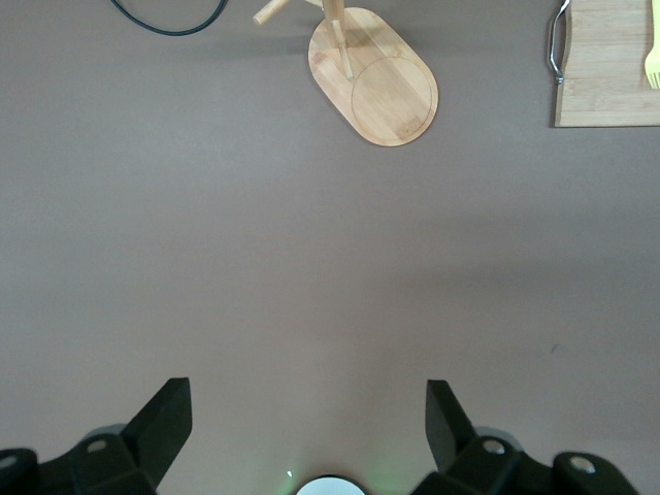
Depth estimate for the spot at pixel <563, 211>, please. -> 62.3 centimetres
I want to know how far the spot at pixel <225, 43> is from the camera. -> 59.9 centimetres
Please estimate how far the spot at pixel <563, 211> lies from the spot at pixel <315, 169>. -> 39.6 centimetres
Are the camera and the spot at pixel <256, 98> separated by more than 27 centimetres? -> yes
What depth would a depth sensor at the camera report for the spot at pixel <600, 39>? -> 56.0 centimetres
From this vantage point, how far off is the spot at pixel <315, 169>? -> 62.8 centimetres
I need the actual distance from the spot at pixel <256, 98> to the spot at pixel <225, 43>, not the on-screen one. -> 9.1 centimetres
